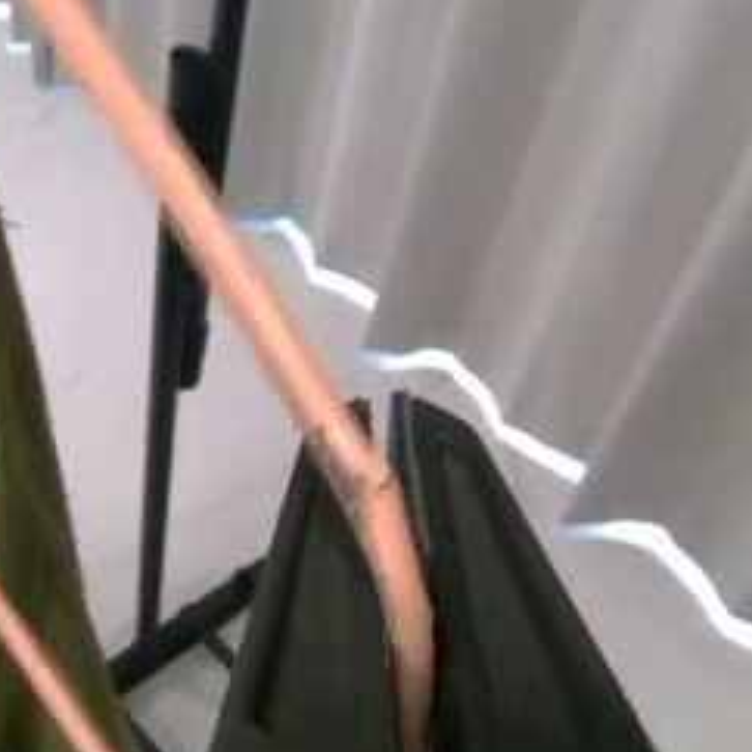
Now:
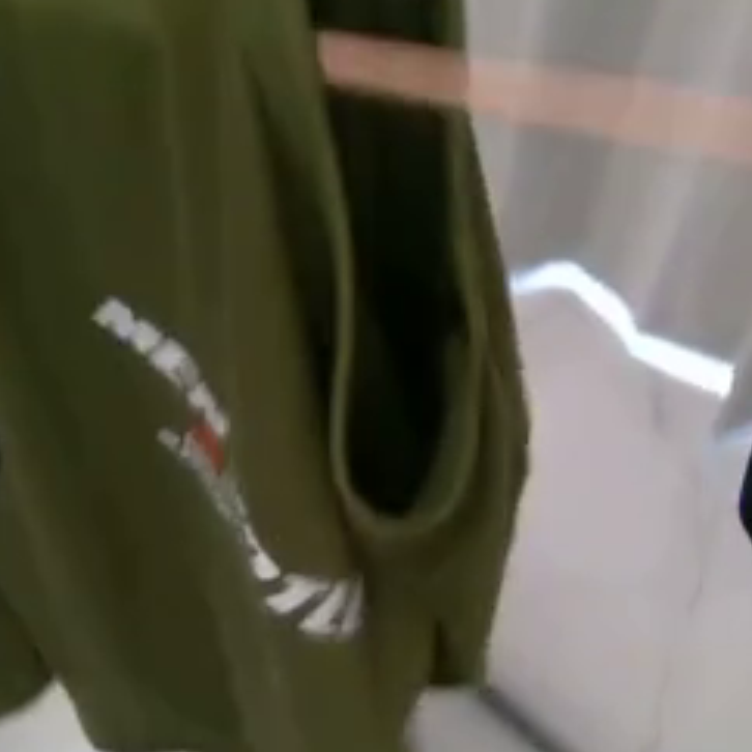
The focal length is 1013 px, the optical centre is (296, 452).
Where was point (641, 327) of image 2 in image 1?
[505, 416]
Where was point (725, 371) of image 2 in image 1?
[577, 464]
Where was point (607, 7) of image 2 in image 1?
[492, 114]
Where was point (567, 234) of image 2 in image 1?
[442, 321]
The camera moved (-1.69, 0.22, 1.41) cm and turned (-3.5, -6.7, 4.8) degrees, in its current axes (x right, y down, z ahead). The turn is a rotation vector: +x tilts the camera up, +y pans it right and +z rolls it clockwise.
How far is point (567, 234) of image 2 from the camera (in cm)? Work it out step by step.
Match in image 1: (442, 321)
Lens distortion: small
Without the rotation = (442, 321) rotated by (3.5, 6.7, -4.8) degrees = (553, 236)
Disparity in x = 553 − 567 = -14 px
Pixels from centre = 553 − 296 = 257 px
Depth = (focal length × move right − pixels from centre × move ahead) ÷ disparity = (1013 × (-1.69) − 257 × 1.41) ÷ (-14) = (-1711.97 − 362.37) ÷ (-14) = -2074.34 ÷ (-14) = 148.2 cm
